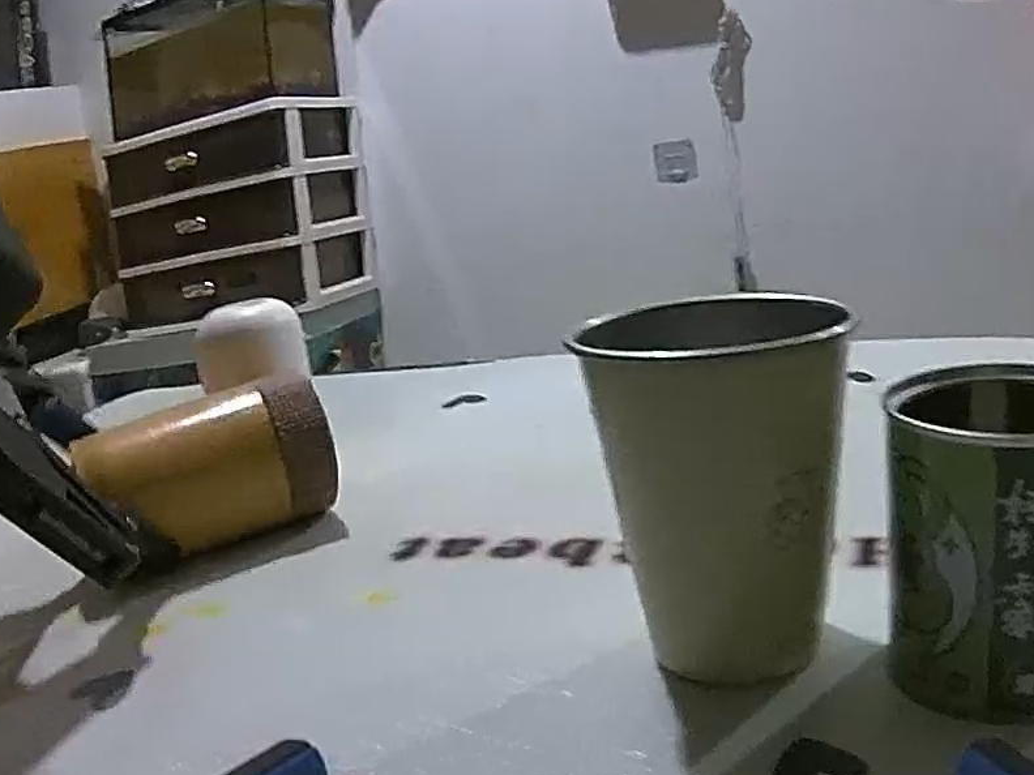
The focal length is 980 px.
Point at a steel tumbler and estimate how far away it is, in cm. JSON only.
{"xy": [721, 491], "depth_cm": 25.9}
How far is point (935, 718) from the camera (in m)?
0.259
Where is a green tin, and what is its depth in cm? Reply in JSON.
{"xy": [995, 543], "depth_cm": 23.4}
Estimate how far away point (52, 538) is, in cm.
31.3
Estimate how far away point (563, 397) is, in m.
0.630
